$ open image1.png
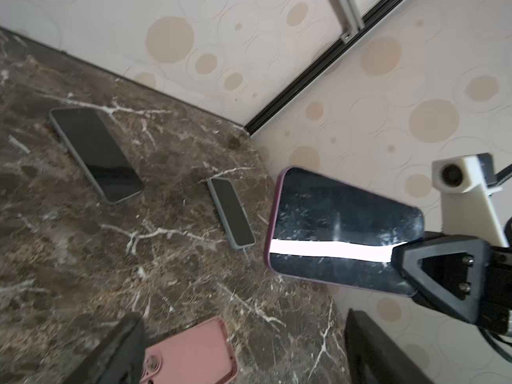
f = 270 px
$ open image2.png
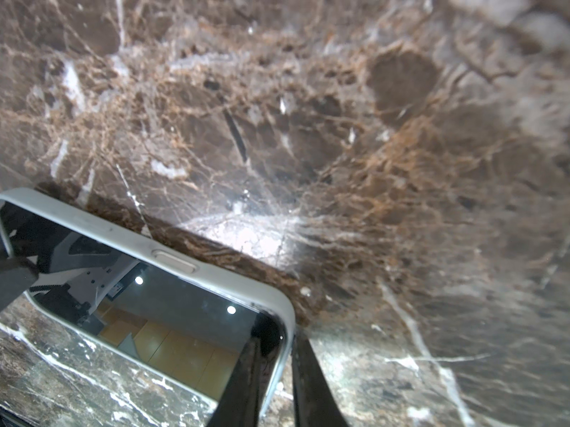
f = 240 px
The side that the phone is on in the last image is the left.
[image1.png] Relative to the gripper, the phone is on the right.
